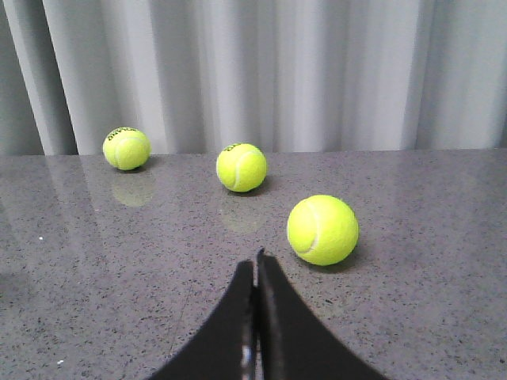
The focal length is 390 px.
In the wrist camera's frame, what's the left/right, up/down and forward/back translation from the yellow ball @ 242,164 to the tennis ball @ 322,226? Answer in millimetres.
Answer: right: 76, down: 62, back: 150
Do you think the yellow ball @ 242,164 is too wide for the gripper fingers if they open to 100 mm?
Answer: no
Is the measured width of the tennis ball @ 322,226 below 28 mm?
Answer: no
